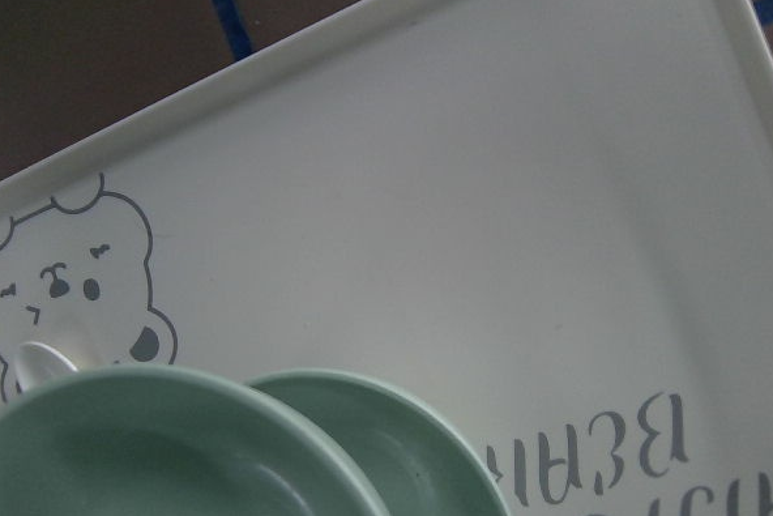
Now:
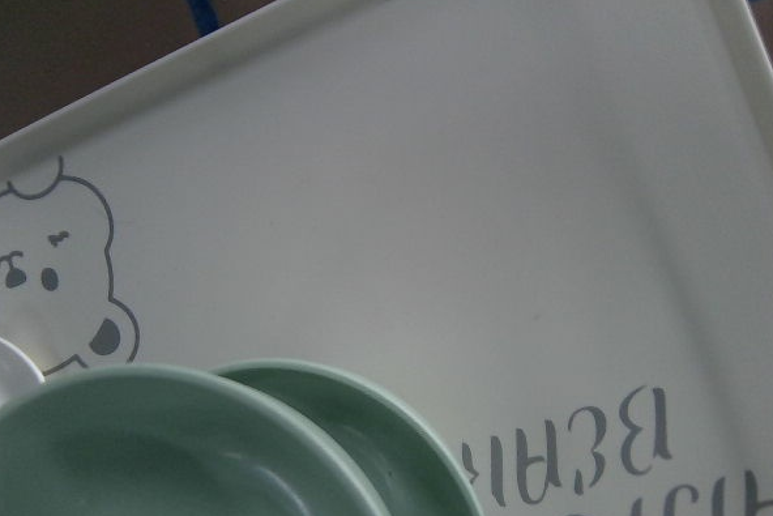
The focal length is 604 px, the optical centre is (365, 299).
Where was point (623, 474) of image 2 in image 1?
[641, 476]
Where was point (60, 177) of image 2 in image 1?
[101, 192]
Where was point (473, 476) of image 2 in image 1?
[497, 477]
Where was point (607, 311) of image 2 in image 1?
[626, 320]
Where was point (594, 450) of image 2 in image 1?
[614, 453]
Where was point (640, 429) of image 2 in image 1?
[657, 433]
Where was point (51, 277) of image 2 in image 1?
[93, 288]
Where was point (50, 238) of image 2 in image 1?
[91, 250]
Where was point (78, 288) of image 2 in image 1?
[119, 298]
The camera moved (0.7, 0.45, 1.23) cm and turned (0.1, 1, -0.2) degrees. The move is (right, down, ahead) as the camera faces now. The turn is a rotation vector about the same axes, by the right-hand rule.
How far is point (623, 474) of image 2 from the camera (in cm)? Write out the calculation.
Same point in image 1: (641, 476)
Lens distortion: small
Without the rotation = (641, 476) rotated by (-0.1, -1, 0.2) degrees = (628, 477)
Parallax in x = 628 - 623 = 5 px, too small to triangulate
Estimated depth: about 21.9 cm
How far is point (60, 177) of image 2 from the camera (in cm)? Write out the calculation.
Same point in image 1: (101, 192)
Lens distortion: small
Without the rotation = (101, 192) rotated by (-0.1, -1, 0.2) degrees = (89, 191)
Parallax in x = 89 - 60 = 29 px
Pixels from centre = 89 - 365 = -276 px
Depth = (focal length * move right - pixels from centre * move ahead) / parallax = (604 * 0.7 - (-276) * 1.23) / 29 = (422.8 - (-339.48)) / 29 = 762.28 / 29 = 26.3 cm
